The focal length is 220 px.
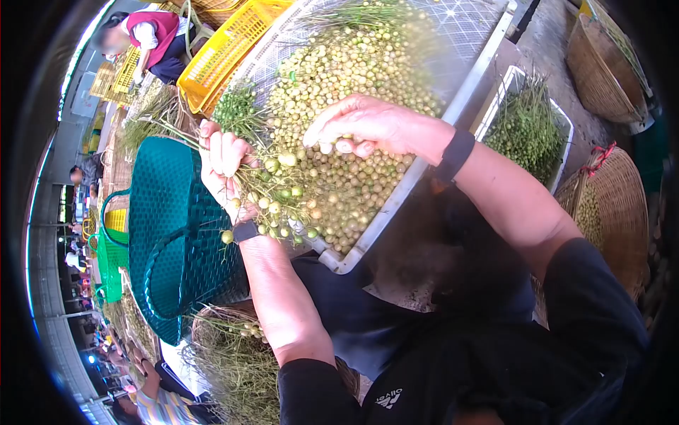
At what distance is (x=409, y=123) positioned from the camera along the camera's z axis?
0.20 meters

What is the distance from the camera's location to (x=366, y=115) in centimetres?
20.4

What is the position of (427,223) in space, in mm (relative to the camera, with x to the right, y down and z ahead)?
(263, 47, 667)

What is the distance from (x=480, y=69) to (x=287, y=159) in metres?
0.43

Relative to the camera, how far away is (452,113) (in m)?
0.32

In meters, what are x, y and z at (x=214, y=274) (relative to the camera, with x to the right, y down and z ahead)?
(-0.387, 0.193, 0.536)

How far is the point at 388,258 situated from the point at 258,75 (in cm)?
70.7

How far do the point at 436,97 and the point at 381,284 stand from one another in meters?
0.59

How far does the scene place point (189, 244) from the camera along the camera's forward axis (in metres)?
0.40

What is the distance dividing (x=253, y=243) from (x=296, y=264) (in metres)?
0.12

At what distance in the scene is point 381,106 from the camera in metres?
0.20

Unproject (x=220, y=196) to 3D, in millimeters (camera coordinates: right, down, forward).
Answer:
(-153, -15, 235)

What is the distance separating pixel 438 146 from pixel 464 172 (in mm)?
40

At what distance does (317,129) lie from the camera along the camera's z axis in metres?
0.26

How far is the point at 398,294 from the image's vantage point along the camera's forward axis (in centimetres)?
68.4

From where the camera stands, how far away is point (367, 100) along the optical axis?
213mm

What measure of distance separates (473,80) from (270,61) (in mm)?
526

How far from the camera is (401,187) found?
360 millimetres
